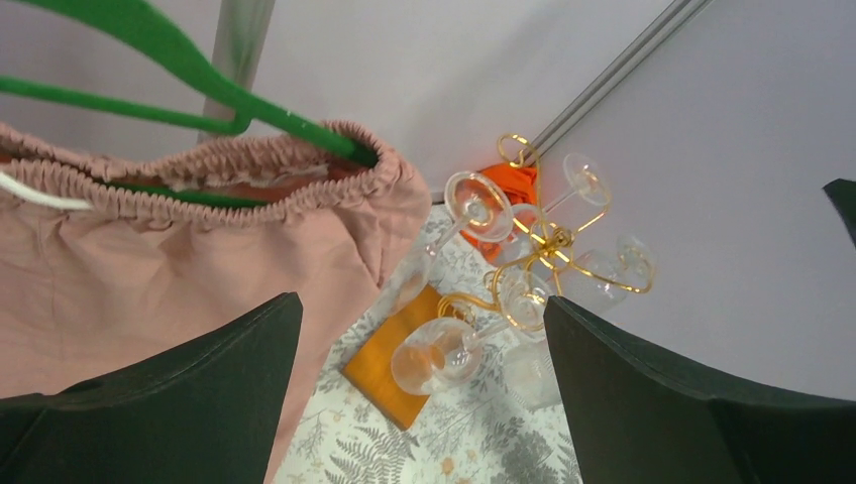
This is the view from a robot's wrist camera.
How much distance separates the camera from the rack @ column 545, row 252? Round it.
17 in.
Is the rack @ column 545, row 252 leftward or rightward of the gripper?
Right.
